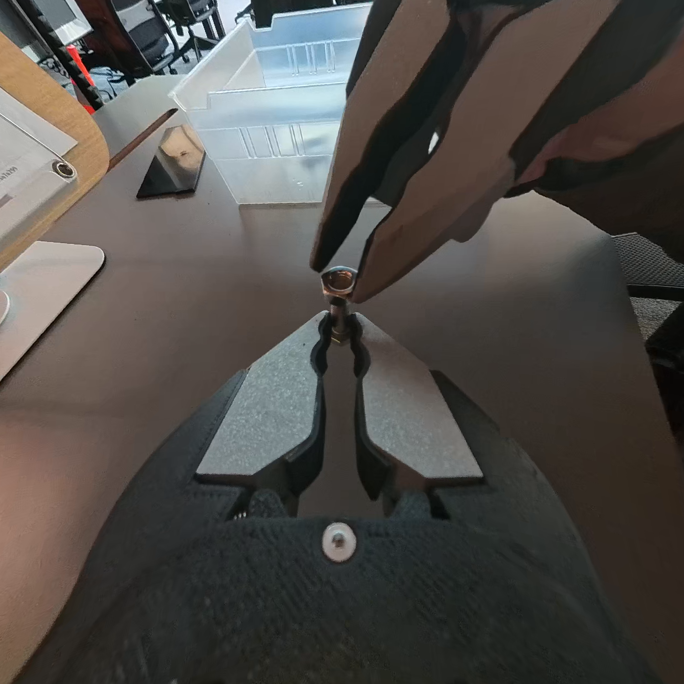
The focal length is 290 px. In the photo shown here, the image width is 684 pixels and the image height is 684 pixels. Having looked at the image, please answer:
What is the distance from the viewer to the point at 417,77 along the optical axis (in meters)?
0.096

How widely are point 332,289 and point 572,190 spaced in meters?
0.156

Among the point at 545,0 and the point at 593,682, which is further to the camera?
the point at 545,0

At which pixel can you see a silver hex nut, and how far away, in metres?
[338, 284], 0.126 metres

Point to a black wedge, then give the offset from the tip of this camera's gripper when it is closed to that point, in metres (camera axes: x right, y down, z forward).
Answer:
[174, 162], offset (-0.224, -0.224, 0.230)

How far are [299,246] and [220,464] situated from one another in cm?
24.2

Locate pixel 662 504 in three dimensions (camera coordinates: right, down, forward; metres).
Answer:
(0.162, 0.082, 0.145)

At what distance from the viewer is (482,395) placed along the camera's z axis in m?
0.183

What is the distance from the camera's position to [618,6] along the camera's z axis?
70mm

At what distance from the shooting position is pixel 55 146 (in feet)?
0.707

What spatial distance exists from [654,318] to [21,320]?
147.6 centimetres

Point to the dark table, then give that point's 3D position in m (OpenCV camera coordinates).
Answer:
(166, 333), at (-0.144, -0.007, 0.237)

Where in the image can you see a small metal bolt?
(336,314)

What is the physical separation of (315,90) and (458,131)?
0.183 m

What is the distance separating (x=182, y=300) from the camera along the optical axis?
0.835ft

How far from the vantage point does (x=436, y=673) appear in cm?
3.7

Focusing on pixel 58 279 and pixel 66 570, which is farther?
pixel 58 279

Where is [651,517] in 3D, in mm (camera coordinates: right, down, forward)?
(154, 87, 143)

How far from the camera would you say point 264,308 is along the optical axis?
0.240 m

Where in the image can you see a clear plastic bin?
(274, 122)

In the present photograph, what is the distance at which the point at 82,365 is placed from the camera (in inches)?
8.96
